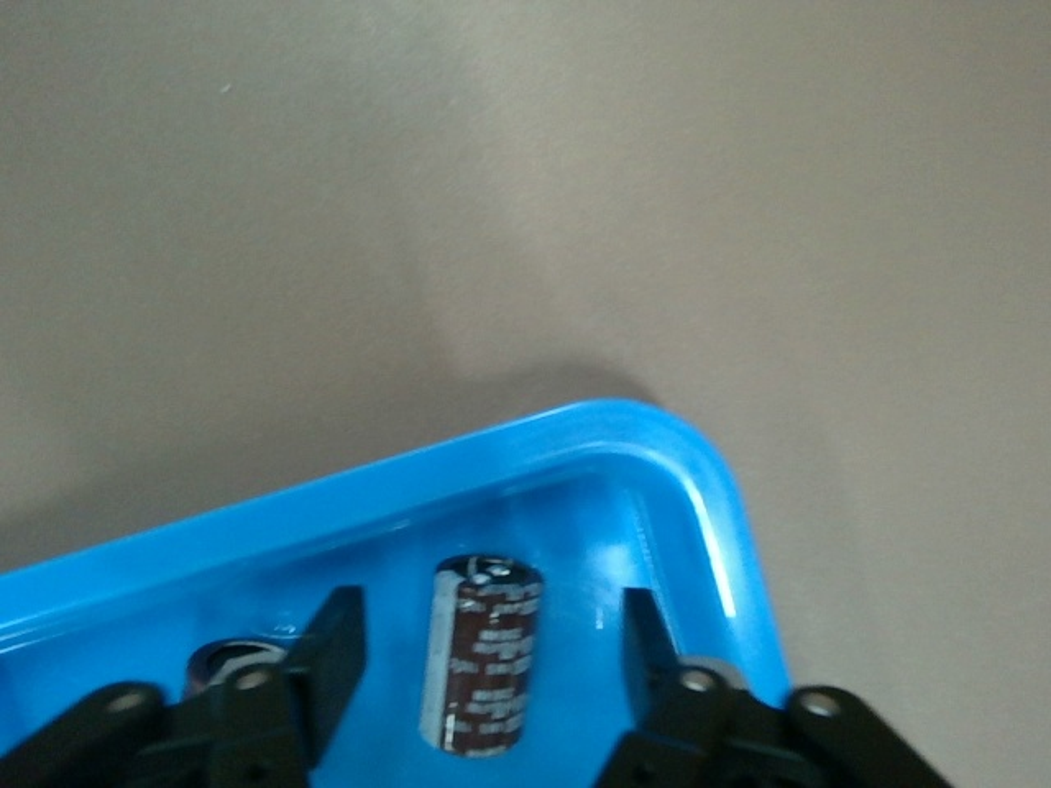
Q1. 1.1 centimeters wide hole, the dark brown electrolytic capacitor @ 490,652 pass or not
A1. Nope.

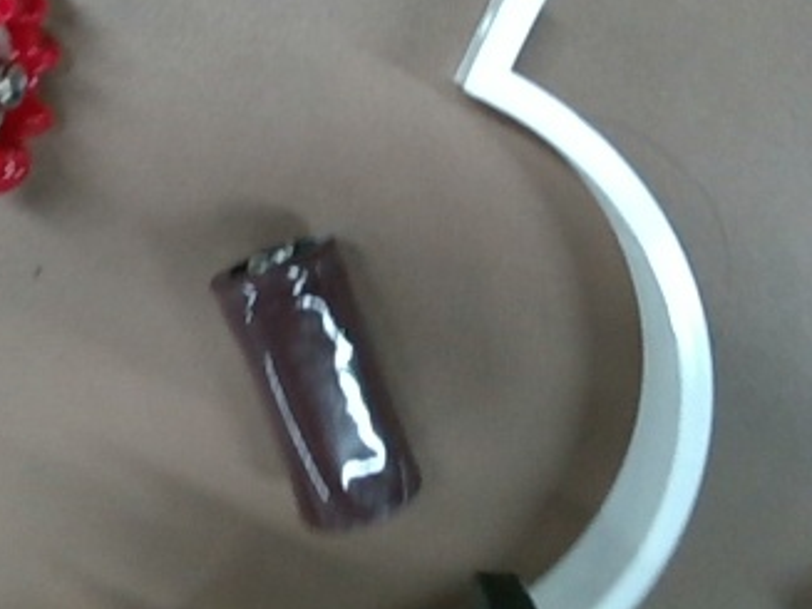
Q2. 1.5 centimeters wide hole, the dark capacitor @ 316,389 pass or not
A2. Nope.

